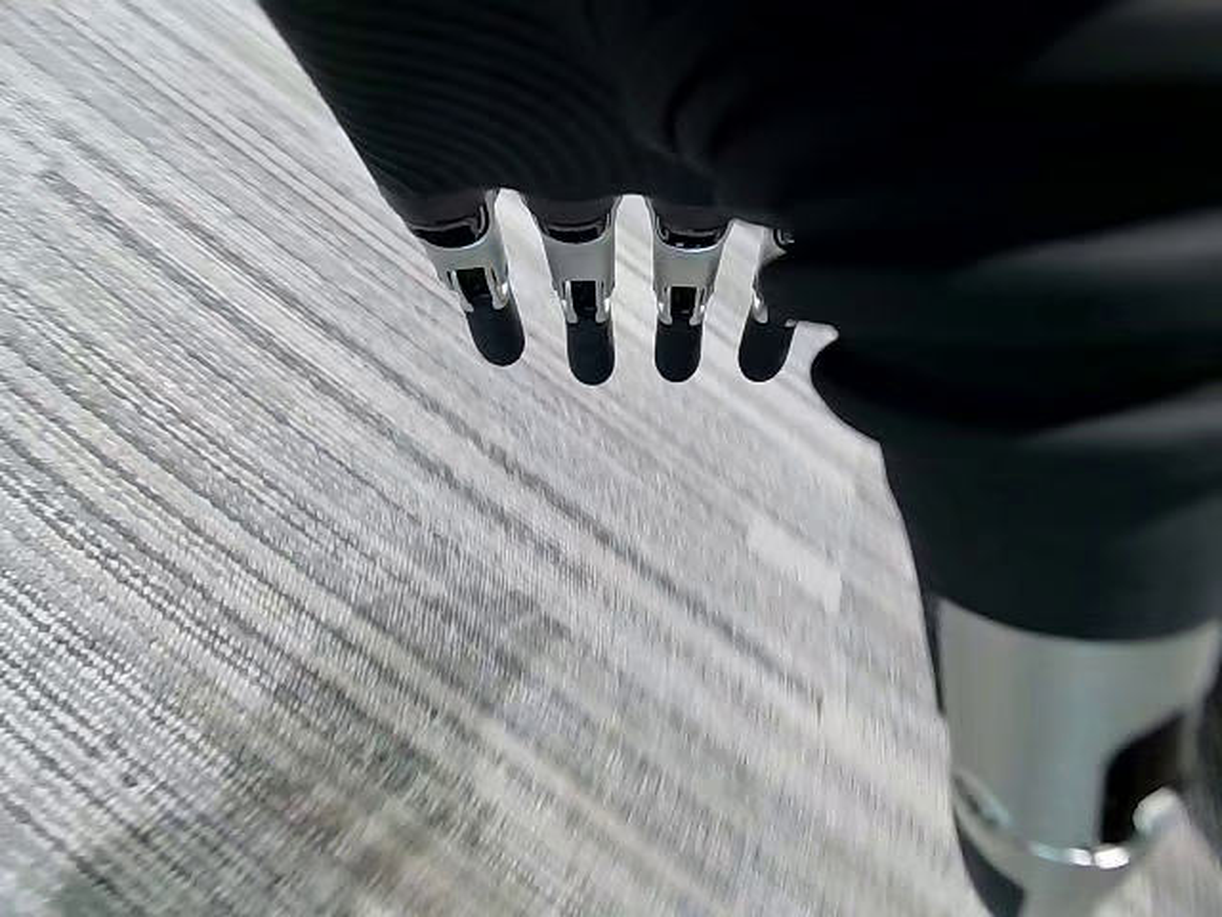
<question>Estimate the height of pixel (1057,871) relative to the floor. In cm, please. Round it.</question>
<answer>20cm.</answer>
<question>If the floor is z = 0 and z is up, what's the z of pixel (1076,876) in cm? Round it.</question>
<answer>21cm.</answer>
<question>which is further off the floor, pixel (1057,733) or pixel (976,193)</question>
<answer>Pixel (976,193).</answer>
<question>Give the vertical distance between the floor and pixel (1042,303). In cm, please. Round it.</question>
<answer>25cm.</answer>
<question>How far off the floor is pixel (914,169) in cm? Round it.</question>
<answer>25cm.</answer>
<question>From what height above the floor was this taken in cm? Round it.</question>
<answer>26cm.</answer>
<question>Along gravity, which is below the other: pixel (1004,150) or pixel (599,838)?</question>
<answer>Pixel (599,838).</answer>
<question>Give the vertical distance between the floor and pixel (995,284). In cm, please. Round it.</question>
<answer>25cm.</answer>
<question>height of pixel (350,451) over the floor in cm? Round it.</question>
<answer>0cm.</answer>
